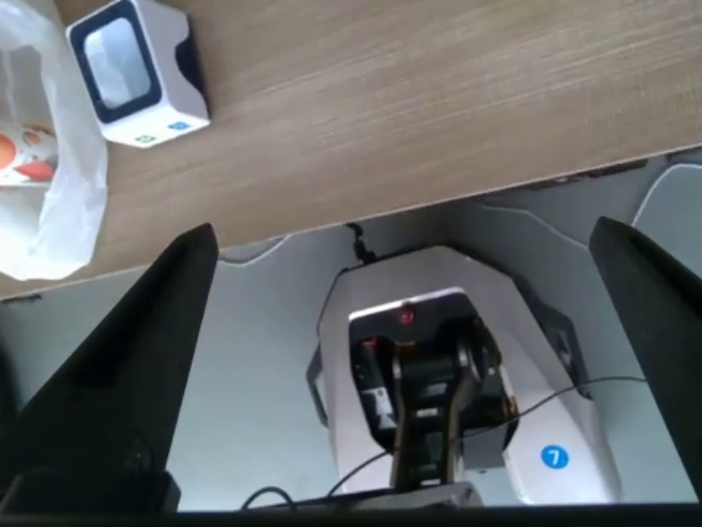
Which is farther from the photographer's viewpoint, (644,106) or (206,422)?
(206,422)

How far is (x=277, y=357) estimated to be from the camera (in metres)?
1.344

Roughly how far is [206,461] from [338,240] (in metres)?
0.846

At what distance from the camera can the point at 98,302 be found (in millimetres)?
1612

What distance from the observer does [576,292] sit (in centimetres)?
103.5

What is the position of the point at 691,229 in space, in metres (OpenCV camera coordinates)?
(0.694, -0.070, 0.951)

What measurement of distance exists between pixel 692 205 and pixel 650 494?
2.066 feet

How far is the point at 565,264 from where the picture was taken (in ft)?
3.407

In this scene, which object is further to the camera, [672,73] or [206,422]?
[206,422]

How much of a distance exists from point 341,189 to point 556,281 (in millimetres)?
792

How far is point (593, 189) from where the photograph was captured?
3.306 ft

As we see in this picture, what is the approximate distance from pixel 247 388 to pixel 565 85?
1252 millimetres

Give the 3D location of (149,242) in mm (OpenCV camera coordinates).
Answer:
(-212, -23, 512)

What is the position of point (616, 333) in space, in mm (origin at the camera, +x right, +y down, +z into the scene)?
(575, 150, 1017)

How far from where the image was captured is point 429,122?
380 mm

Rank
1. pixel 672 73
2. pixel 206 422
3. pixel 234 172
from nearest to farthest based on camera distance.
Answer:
pixel 672 73, pixel 234 172, pixel 206 422

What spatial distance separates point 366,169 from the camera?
0.405 m

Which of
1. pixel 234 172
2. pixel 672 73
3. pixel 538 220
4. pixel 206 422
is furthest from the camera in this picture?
pixel 206 422

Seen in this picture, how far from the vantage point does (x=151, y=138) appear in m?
0.465

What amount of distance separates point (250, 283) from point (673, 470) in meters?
1.094

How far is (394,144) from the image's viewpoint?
1.290ft

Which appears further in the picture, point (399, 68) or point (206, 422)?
point (206, 422)

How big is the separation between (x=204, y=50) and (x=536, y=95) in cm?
30.5
